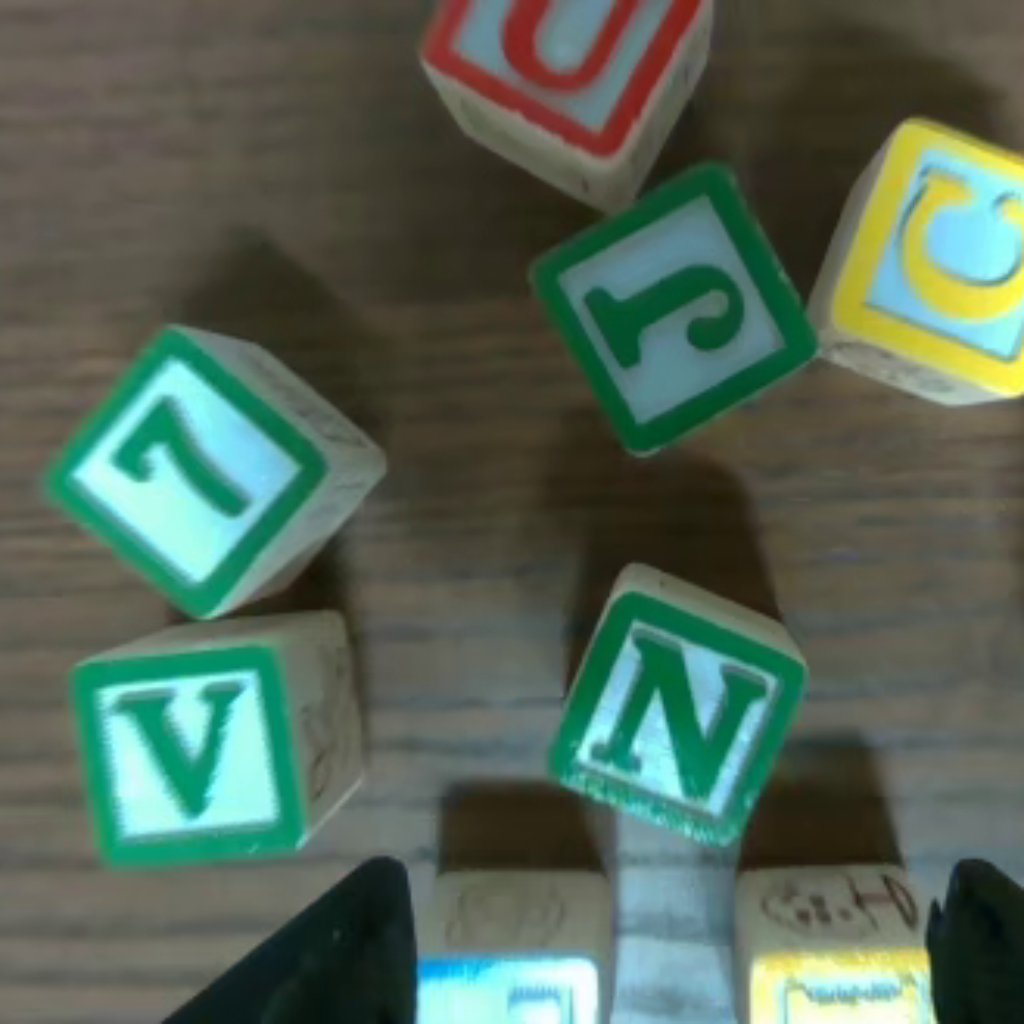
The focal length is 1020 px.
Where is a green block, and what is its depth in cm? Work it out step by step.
Pixel: (692, 673)
Endpoints: (580, 666), (775, 749)
Size in pixels = sqrt((775 - 580)**2 + (749 - 666)**2) = 212 px
Actual size ~ 3.0 cm
Depth = focal length * actual size / size in pixels = 1020 * 3.0 / 212 = 14.4 cm
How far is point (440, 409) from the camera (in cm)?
16.7
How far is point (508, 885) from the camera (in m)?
0.17
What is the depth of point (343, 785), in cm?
16.2
